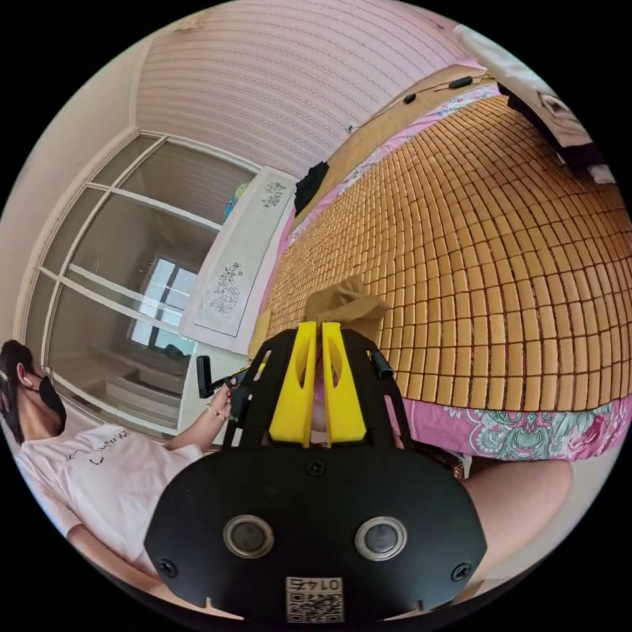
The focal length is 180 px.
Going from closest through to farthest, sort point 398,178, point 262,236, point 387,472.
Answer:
point 387,472 < point 398,178 < point 262,236

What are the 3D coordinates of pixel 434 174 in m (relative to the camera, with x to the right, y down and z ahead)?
(0.267, -0.334, 0.288)

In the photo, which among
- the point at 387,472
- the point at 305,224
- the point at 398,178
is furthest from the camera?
the point at 305,224

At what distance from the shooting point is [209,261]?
1322 millimetres

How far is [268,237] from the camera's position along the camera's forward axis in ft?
5.098

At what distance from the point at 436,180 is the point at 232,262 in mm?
1491

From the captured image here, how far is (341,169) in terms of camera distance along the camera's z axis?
0.918m

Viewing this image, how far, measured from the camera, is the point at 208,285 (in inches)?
51.30

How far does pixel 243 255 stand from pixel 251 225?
31.9cm

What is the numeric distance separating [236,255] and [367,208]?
1273mm

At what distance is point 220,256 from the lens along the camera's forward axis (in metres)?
1.365

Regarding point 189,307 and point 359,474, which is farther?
point 189,307

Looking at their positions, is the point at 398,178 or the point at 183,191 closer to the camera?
the point at 398,178

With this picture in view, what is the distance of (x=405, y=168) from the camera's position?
38.4 centimetres

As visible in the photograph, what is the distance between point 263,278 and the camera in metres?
1.502

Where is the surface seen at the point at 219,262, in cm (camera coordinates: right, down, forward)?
(-80.7, -49.0, 135.7)

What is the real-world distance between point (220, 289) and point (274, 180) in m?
1.369

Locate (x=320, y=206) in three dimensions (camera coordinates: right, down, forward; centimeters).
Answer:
(1.8, -67.4, 95.9)

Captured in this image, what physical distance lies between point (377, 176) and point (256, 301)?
1.238 meters

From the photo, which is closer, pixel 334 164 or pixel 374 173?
pixel 374 173

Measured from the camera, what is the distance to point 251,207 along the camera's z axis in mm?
1514

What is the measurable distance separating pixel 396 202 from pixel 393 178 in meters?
0.131

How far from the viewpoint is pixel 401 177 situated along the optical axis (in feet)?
1.267
